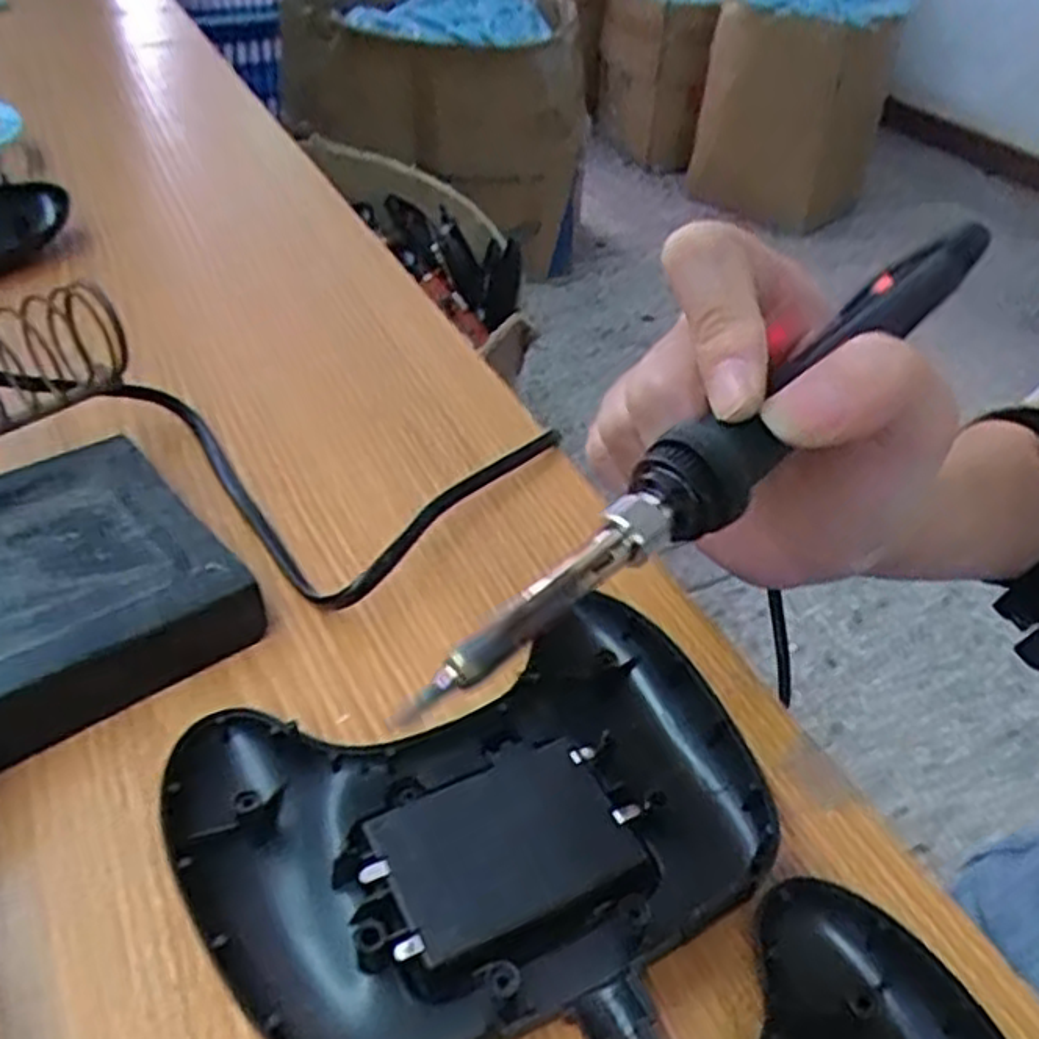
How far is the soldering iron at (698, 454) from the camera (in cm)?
20.1
